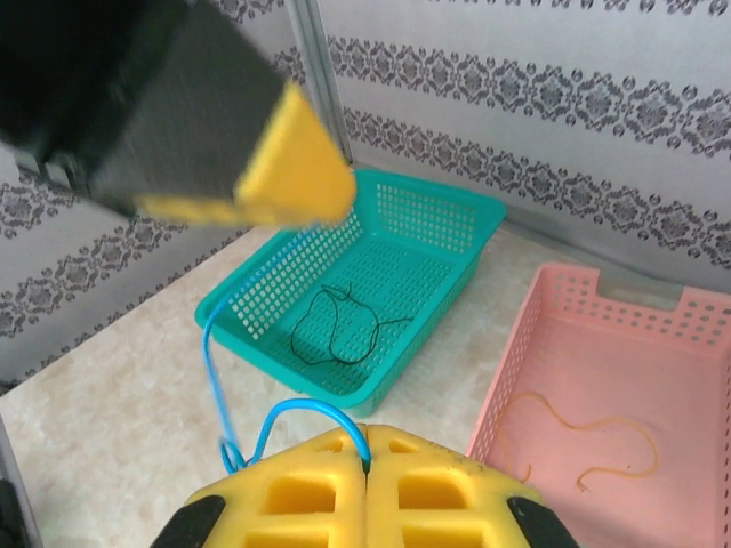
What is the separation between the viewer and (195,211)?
131 millimetres

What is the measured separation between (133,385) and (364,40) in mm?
642

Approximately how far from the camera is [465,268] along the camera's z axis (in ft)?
1.678

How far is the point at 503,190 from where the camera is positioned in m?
0.715

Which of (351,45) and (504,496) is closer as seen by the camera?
(504,496)

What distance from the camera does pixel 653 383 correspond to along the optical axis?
0.480 metres

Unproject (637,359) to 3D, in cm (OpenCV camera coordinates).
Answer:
(30.7, 9.0, 50.2)

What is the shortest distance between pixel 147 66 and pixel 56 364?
72.0 centimetres

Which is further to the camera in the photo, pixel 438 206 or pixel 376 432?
pixel 438 206

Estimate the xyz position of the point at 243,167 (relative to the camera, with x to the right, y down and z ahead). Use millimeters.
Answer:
(-32, -29, 117)

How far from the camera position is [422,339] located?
551 millimetres

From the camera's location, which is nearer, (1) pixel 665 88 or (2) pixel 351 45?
(1) pixel 665 88

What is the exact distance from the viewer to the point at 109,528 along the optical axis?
48.1cm

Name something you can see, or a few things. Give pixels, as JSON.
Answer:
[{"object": "blue cable", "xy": [303, 402]}]

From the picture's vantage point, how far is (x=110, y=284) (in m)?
0.755

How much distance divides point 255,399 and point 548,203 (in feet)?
1.633

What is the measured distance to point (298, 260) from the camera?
0.651m

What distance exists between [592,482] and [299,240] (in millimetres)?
456
